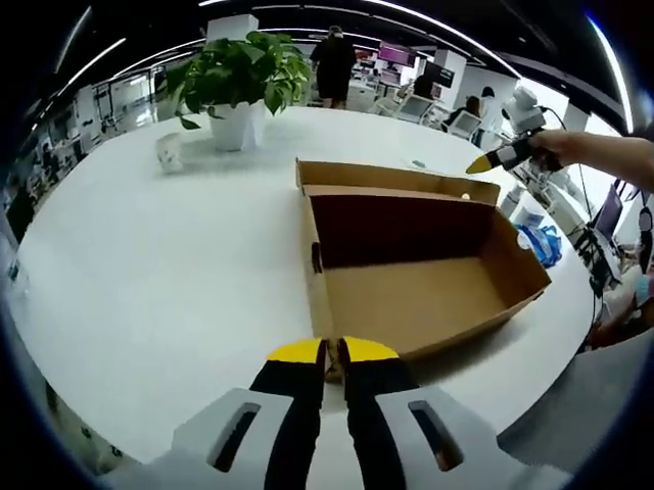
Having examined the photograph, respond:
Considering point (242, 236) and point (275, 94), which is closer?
point (242, 236)

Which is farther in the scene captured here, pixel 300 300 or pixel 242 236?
pixel 242 236

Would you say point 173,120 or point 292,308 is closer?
point 292,308

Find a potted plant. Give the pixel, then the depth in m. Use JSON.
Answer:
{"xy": [240, 86], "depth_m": 0.316}

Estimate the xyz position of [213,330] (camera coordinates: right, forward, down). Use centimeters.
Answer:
(-12.6, 18.6, 9.0)

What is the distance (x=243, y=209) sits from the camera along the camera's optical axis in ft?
1.038

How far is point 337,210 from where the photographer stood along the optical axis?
21.5 cm

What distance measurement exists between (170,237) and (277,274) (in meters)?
0.186

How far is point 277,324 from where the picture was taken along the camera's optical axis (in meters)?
0.205

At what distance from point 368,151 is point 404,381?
1.856 feet

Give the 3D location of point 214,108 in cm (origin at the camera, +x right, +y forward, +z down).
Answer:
(-24.8, 33.0, -27.9)

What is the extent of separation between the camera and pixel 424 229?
0.256 meters

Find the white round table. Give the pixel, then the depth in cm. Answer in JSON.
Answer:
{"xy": [152, 276], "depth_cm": 20.9}

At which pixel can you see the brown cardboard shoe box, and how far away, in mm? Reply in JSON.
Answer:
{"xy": [409, 292], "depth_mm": 235}

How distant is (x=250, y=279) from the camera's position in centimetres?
23.6

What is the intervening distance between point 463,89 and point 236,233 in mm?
7316

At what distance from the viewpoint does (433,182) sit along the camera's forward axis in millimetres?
392

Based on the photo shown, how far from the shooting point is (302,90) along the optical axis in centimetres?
44.6

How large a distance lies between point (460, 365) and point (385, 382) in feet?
0.639

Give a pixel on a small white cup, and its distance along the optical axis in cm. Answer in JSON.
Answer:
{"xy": [169, 154], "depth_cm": 34.1}

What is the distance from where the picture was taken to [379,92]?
2890 mm
